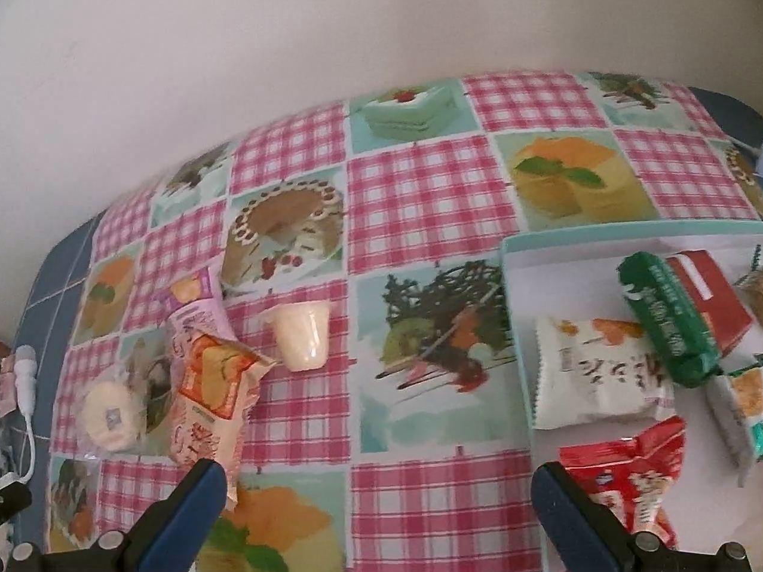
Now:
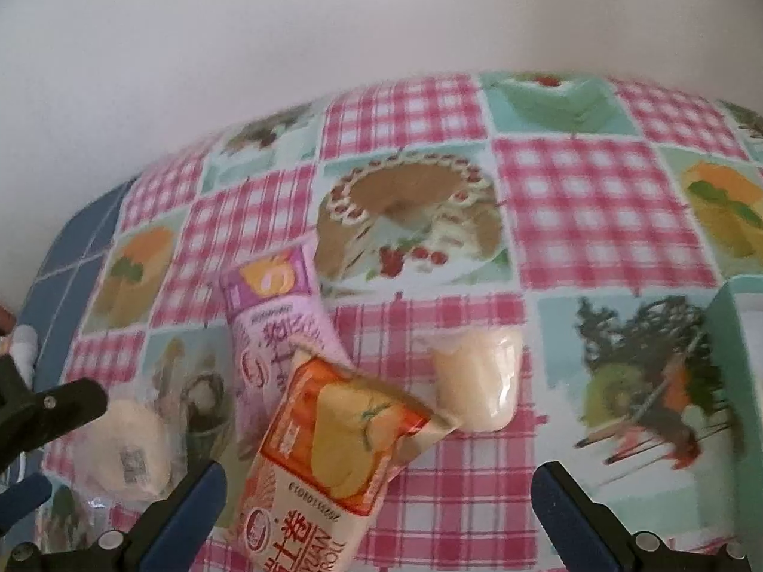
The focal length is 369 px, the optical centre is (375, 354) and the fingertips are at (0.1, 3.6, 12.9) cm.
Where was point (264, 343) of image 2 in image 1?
[183, 331]
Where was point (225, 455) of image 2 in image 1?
[171, 408]
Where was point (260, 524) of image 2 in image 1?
[180, 435]
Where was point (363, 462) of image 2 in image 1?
[223, 387]
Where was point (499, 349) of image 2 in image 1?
[303, 316]
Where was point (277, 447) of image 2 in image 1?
[185, 386]
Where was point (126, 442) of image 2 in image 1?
[108, 405]
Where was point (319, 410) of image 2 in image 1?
[203, 361]
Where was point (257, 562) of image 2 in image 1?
[181, 461]
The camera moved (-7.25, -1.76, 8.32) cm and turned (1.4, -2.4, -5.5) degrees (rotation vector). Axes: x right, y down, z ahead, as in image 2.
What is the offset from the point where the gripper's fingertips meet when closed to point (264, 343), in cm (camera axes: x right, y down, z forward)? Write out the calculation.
In image 1: (183, 331)
Lens distortion: too large to triangulate
Depth by eye ≈ 14.6 cm
Right of the camera = (x - centre x) · depth / focal length = (264 - 375) · 14.6 / 369 = -4.4 cm
Down from the camera = (y - centre y) · depth / focal length = (343 - 354) · 14.6 / 369 = -0.4 cm
Offset = (right, down, depth) - fingertips = (-4.4, -0.4, 14.6) - (0.1, 3.6, 12.9) = (-4.5, -4.0, 1.7) cm
Would the fingertips close on that exact spot? no
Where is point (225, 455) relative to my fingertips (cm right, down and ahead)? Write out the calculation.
In image 1: (171, 408)
Lens distortion: significant, but it mostly cancels in the depth
Without the rotation = (171, 408) rotated by (-1.4, 2.4, 5.5) degrees = (186, 397)
Parallax in y = 397 - 455 = -58 px
Pixels from centre = 397 - 354 = 43 px
Depth = (focal length · move down - pixels from centre · move ahead) / parallax = (369 · (-1.76) - 43 · 8.32) / (-58) = (-649.44 - 357.76) / (-58) = -1007.2 / (-58) = 17.4 cm
Right of the camera ≈ -7.8 cm
Down from the camera ≈ 5.2 cm
Offset = (right, down, depth) - fingertips = (-7.8, 5.2, 17.4) - (0.1, 3.6, 12.9) = (-7.9, 1.6, 4.5) cm
Would the fingertips close on that exact spot? no
